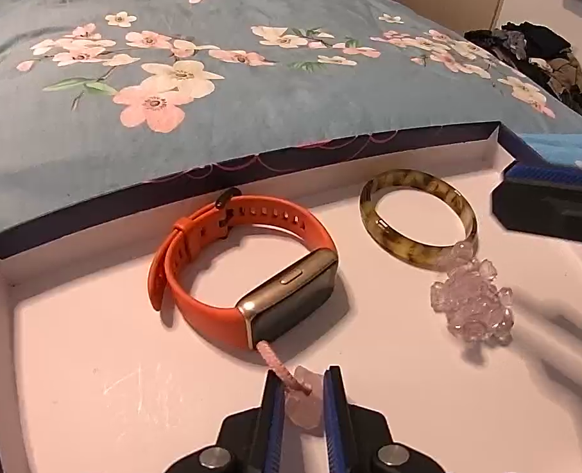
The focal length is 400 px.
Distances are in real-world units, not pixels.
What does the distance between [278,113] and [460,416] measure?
1.070 feet

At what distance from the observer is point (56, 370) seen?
0.12 m

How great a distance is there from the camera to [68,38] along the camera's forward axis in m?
0.48

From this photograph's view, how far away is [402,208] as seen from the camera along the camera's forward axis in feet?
0.65

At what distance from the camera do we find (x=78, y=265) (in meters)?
0.15

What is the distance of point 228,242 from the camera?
17.2cm

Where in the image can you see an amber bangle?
[419, 219]

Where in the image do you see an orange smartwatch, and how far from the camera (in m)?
(246, 264), 0.166 m

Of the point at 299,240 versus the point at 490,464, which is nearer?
the point at 490,464

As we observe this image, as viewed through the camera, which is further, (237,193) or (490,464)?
(237,193)

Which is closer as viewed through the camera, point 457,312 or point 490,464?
point 490,464

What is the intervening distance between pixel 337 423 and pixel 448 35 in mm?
950

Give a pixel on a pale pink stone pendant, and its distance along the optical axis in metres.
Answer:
(301,402), 0.118 metres

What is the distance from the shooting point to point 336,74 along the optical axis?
0.50 meters

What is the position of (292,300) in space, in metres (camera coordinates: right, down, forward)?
(0.000, 0.022, 0.134)

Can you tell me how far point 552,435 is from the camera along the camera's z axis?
0.392 ft

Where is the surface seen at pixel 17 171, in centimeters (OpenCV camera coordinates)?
(-23.8, -6.4, 28.3)

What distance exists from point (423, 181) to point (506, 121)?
15.31 inches

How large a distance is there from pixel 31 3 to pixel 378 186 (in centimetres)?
109.8

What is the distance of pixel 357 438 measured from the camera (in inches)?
3.28
